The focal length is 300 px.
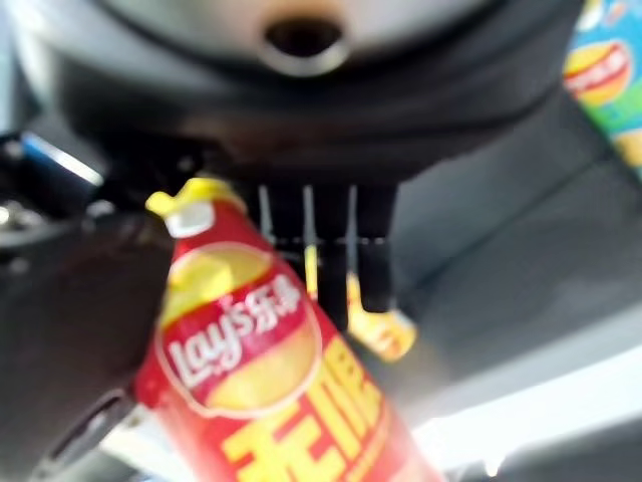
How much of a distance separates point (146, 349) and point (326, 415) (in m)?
0.048

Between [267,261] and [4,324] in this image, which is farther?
[267,261]

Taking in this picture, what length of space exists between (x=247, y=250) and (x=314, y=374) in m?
0.038

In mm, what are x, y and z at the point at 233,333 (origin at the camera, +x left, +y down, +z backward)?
(22, 21, -77)

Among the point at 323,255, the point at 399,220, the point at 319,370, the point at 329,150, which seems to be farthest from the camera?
the point at 399,220

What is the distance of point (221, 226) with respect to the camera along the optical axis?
0.277 feet

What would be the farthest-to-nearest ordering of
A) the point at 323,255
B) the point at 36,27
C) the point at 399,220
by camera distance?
the point at 399,220
the point at 323,255
the point at 36,27

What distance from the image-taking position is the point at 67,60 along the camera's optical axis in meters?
0.043

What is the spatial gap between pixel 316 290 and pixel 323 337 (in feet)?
0.148

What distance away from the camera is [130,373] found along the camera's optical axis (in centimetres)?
7.2

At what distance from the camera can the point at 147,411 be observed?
88 millimetres

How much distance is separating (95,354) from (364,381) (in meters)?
0.069

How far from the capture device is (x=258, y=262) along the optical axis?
84mm

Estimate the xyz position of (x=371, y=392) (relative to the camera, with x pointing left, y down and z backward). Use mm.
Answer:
(-16, 43, -93)

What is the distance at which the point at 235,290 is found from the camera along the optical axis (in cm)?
7.9

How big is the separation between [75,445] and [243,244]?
60 millimetres

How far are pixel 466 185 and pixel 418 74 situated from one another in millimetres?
419

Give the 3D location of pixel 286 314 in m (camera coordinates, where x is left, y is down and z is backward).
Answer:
(0.009, 0.017, -0.082)

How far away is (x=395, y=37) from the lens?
4.2 cm

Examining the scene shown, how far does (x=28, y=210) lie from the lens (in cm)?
5.3

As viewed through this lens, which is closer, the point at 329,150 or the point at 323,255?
the point at 329,150

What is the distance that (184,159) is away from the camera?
0.063 meters
